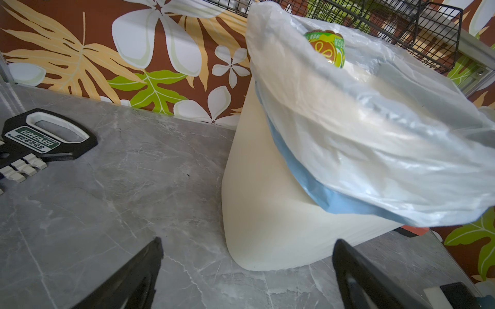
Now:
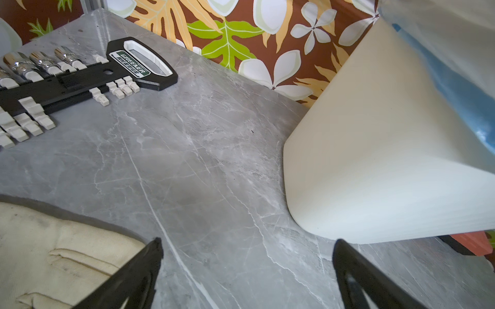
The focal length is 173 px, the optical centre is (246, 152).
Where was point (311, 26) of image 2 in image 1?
[228, 64]
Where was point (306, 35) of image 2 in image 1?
[227, 72]
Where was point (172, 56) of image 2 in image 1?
[92, 116]
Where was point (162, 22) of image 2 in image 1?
[79, 83]
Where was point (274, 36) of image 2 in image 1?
[198, 78]
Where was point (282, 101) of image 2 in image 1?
[221, 134]
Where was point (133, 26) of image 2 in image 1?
[44, 94]
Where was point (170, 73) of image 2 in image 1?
[87, 137]
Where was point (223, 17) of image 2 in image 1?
[143, 69]
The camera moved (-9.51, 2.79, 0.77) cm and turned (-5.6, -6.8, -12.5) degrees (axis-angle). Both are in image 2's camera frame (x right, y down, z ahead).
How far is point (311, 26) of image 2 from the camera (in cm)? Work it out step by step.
Same point in image 1: (228, 64)
Lens distortion: small, but non-square pixels can throw off triangulation
Depth ≈ 40.0 cm
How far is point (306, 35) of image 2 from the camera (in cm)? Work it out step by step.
Same point in image 1: (227, 72)
Lens distortion: small, but non-square pixels can throw off triangulation
Depth ≈ 41.4 cm
